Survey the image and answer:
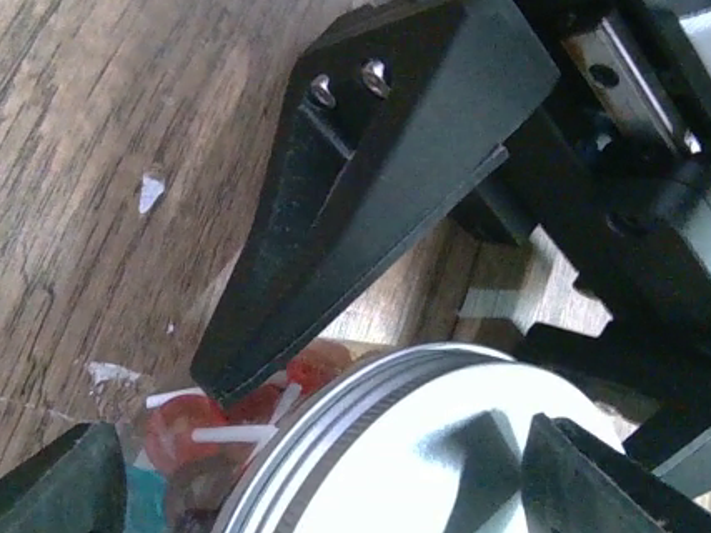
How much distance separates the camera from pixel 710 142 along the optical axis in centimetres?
12.3

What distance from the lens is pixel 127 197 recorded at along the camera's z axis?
0.421 ft

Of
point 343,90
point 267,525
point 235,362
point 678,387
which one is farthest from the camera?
point 678,387

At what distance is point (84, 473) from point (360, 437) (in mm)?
36

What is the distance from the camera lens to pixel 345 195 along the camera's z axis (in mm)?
106

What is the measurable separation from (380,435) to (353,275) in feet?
0.098

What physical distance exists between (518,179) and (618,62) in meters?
0.042

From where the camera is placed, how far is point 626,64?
0.380 ft

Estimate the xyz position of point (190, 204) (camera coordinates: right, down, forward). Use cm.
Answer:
(-3.5, -1.3, 13.6)

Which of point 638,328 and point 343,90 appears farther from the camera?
point 638,328

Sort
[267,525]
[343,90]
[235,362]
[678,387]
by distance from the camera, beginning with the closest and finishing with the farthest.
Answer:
[267,525] < [235,362] < [343,90] < [678,387]

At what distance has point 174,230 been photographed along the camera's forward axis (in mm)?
134

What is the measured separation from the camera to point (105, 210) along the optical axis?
126 mm

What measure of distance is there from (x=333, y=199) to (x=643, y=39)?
62 mm

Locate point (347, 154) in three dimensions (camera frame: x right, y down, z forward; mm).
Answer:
(-2, -24, 139)

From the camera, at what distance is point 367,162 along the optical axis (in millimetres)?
104

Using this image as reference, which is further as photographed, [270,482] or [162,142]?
[162,142]

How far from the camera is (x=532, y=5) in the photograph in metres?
0.117

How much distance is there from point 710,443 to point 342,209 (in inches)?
3.71

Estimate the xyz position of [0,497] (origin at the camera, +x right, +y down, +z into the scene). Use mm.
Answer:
(-38, 25, 70)

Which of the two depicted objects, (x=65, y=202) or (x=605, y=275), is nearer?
(x=65, y=202)

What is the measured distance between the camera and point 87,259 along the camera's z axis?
0.124m

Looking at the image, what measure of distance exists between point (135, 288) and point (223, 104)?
0.044 metres
